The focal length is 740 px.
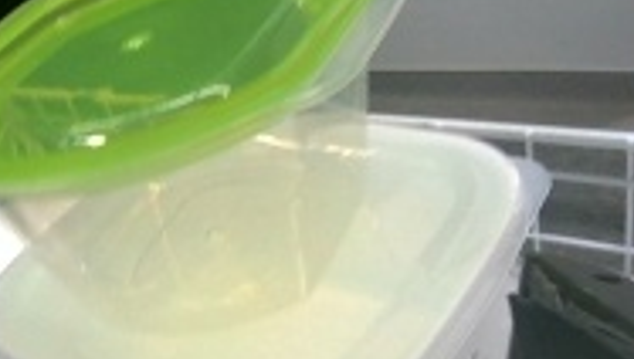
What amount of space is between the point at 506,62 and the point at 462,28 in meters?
0.125

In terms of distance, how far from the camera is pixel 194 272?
0.580ft

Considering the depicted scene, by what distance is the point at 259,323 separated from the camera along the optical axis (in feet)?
0.533

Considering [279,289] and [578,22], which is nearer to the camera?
[279,289]

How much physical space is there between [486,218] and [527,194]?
1.4 cm

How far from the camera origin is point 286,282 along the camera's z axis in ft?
0.558

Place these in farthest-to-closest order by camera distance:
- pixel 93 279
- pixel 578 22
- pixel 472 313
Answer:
1. pixel 578 22
2. pixel 93 279
3. pixel 472 313

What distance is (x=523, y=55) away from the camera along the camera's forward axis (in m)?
1.759

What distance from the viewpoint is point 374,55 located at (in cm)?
194.7

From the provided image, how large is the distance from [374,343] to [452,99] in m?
1.697

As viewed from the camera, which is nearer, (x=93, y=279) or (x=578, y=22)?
(x=93, y=279)

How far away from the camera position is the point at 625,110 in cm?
167.0

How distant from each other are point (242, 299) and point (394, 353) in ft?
0.129

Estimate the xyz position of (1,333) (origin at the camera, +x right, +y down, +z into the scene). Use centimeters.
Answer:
(-8.2, 4.0, 17.9)

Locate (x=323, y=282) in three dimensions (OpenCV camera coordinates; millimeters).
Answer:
(1, 24, 169)

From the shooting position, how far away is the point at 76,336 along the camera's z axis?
0.559 feet

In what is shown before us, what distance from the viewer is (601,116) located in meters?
1.666

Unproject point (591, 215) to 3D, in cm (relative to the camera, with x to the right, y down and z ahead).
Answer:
(51.0, 7.3, 150.4)

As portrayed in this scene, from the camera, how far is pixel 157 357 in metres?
0.159

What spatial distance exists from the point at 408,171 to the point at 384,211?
1.6cm

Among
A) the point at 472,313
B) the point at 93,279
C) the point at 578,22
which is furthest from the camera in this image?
the point at 578,22

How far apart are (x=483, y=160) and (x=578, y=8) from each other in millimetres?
1561
